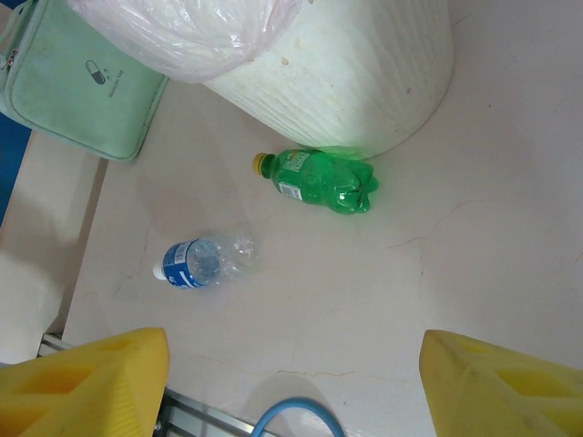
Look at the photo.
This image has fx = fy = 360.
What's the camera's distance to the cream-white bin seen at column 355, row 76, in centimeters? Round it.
roughly 28 centimeters

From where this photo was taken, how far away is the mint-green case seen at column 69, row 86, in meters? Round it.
roughly 0.57 meters

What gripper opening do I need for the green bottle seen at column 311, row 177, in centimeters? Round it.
roughly 6 centimeters

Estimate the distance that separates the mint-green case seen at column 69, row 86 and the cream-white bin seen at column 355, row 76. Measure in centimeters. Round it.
roughly 51 centimeters

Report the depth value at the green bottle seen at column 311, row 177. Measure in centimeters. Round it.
roughly 38 centimeters

